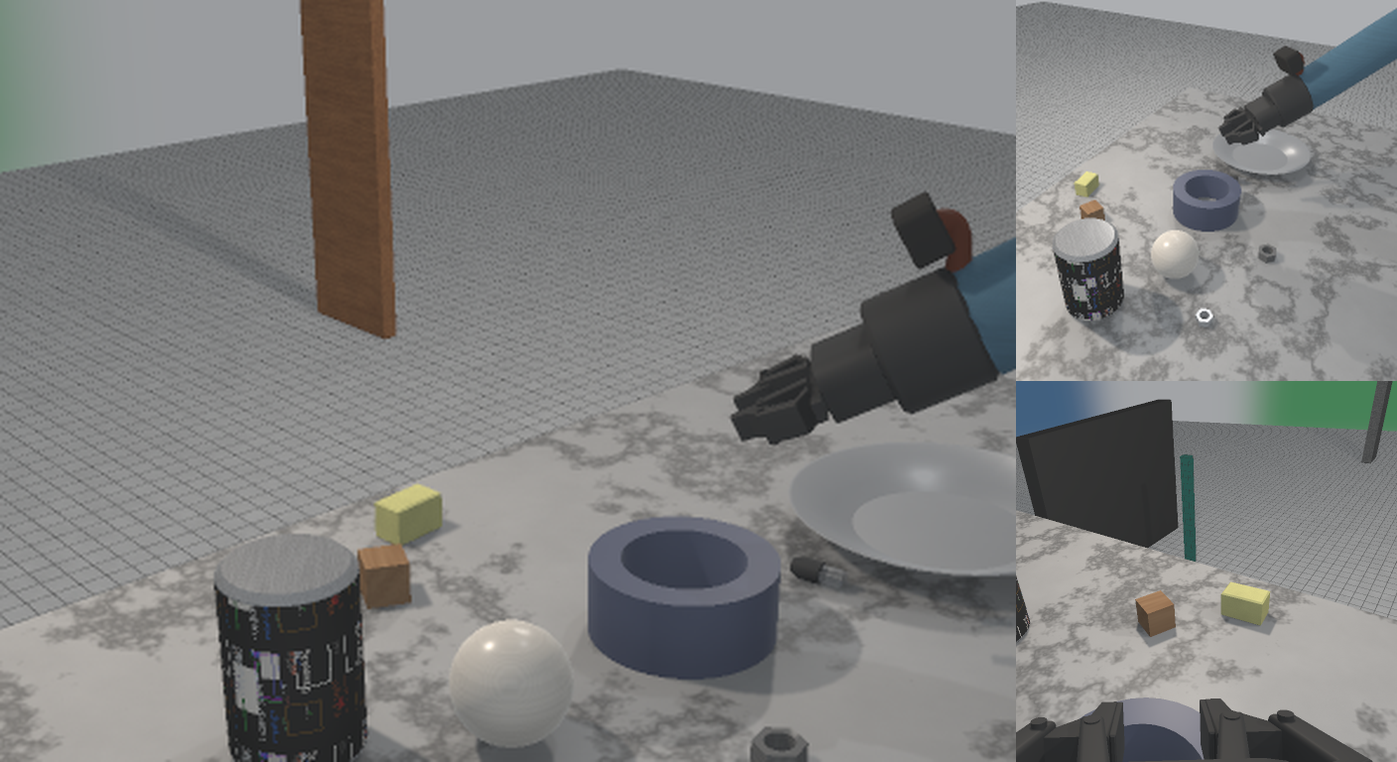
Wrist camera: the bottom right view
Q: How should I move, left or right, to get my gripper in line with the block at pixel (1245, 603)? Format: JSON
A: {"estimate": "right"}
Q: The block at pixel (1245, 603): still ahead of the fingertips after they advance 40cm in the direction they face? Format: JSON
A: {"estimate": false}
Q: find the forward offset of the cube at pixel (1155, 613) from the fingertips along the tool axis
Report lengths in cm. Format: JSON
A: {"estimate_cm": 22.8}
